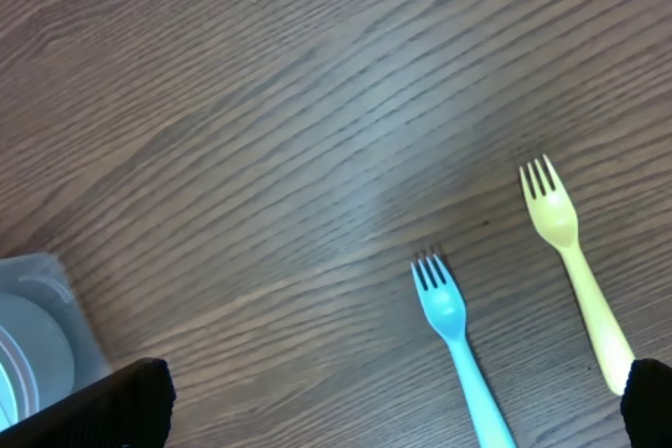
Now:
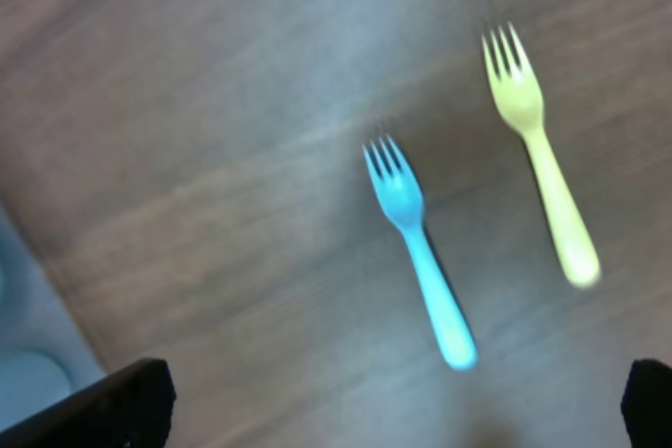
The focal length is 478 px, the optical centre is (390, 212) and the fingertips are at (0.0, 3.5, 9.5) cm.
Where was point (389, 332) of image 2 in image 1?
[434, 439]
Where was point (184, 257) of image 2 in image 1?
[240, 360]
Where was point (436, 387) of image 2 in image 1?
out of view
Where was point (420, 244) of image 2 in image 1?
[464, 354]
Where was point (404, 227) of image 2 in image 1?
[449, 337]
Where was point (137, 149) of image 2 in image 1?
[204, 259]
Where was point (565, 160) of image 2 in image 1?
[601, 273]
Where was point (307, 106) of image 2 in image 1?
[358, 223]
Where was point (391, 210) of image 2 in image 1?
[436, 322]
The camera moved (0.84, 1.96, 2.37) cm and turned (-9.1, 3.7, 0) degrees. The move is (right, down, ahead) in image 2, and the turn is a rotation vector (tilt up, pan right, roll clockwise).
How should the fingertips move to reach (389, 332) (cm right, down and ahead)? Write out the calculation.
Match in image 1: (434, 439)
Lens distortion: small
Corrected for the turn = (434, 439) rotated by (9.1, -3.7, 0) degrees = (401, 351)
Shift in y = 351 - 332 = 19 px
Pixels from centre = 351 - 212 = 139 px
Depth = (focal length * move down - pixels from centre * move ahead) / shift = (478 * 1.96 - 139 * 2.37) / 19 = (936.88 - 329.43) / 19 = 607.45 / 19 = 32.0 cm
Right of the camera = (x - centre x) * depth / focal length = (389 - 390) * 32.0 / 478 = -0.1 cm
Down from the camera = (y - centre y) * depth / focal length = (332 - 212) * 32.0 / 478 = 8.0 cm
From the fingertips = (right, down, depth) - fingertips = (-0.1, 8.0, 32.0) - (0.0, 3.5, 9.5) = (-0.1, 4.5, 22.5) cm
Between the fingers? no
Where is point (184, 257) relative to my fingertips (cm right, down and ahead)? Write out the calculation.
Match in image 1: (240, 360)
Lens distortion: small
Corrected for the turn = (240, 360) rotated by (9.1, -3.7, 0) degrees = (211, 282)
Shift in x = 211 - 184 = 27 px
Pixels from centre = 211 - 390 = -179 px
Depth = (focal length * move right - pixels from centre * move ahead) / shift = (478 * 0.84 - (-179) * 2.37) / 27 = (401.52 - (-424.23)) / 27 = 825.75 / 27 = 30.6 cm
Right of the camera = (x - centre x) * depth / focal length = (184 - 390) * 30.6 / 478 = -13.2 cm
Down from the camera = (y - centre y) * depth / focal length = (257 - 212) * 30.6 / 478 = 2.9 cm
From the fingertips = (right, down, depth) - fingertips = (-13.2, 2.9, 30.6) - (0.0, 3.5, 9.5) = (-13.2, -0.6, 21.1) cm
Between the fingers? no
